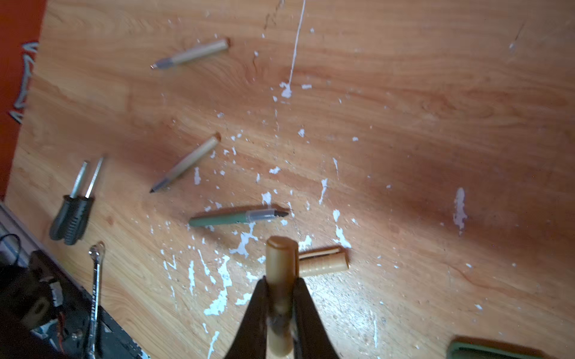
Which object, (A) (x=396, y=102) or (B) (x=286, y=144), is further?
(B) (x=286, y=144)

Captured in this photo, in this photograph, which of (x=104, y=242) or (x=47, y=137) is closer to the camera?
(x=104, y=242)

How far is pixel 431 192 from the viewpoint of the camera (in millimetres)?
159

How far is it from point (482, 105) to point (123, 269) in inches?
17.20

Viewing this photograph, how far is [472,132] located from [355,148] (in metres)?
0.08

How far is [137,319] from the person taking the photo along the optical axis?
0.27 meters

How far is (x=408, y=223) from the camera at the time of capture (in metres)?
0.16

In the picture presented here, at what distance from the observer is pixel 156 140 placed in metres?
0.27

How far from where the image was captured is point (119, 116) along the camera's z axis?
12.01 inches

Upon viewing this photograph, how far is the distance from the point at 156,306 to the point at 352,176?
0.941 feet

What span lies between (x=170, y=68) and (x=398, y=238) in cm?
32.3

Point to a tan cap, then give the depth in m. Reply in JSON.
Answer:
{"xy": [278, 258], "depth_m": 0.086}

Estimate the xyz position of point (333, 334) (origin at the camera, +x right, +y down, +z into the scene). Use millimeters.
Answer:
(47, 135, 180)

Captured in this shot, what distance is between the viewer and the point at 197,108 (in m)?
0.25

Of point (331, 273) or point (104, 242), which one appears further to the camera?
point (104, 242)

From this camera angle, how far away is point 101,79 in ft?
1.07

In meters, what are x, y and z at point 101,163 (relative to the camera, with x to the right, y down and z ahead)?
(-0.281, -0.015, 0.314)

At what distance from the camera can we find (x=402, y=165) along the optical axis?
0.548 ft

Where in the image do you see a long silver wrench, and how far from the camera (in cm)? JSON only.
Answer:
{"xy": [94, 289], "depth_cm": 30.3}
